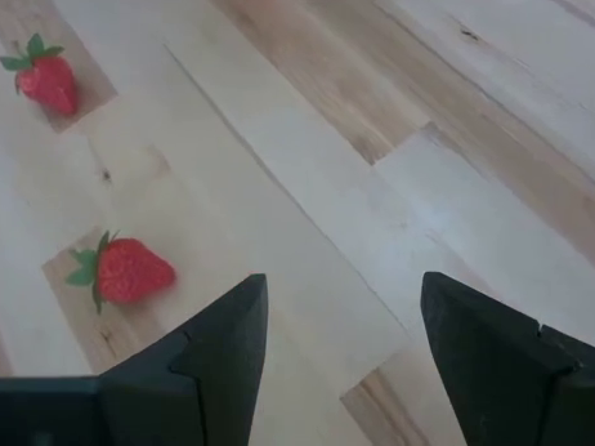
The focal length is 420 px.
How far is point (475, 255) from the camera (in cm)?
20.4
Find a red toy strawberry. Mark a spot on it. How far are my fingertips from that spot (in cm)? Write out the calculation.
Where the fingertips would meet: at (349, 288), depth ≈ 10.9 cm
Red toy strawberry: at (45, 84), depth ≈ 25.1 cm
Forward = object depth - fingertip depth = 25.1 - 10.9 = 14.2 cm
Right of the fingertips ≈ -16.9 cm
Down from the fingertips ≈ -9.9 cm
Distance = sqrt(forward^2 + right^2 + down^2) = sqrt(14.2^2 + (-16.9)^2 + (-9.9)^2) = 24.2 cm
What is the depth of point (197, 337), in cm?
7.0
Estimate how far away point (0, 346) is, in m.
0.218
